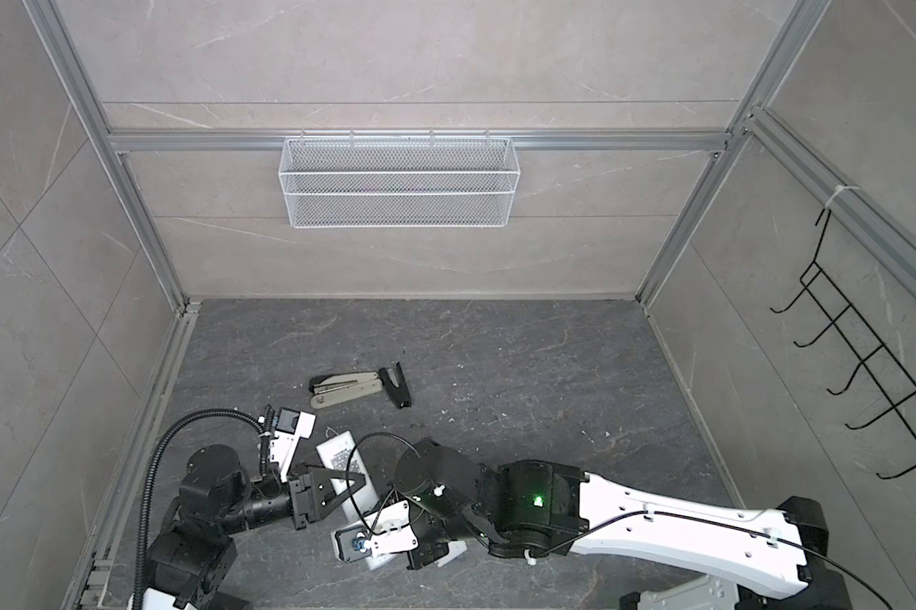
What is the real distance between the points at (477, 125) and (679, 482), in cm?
77.8
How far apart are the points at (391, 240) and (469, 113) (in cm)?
33.1
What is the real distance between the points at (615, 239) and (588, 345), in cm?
25.3
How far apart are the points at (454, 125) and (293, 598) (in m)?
0.886
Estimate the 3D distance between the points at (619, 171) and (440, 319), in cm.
49.3
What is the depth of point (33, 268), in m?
0.768
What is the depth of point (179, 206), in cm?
106.7
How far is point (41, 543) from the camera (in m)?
0.787
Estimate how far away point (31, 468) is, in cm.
76.2
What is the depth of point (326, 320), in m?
1.191
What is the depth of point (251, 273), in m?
1.206
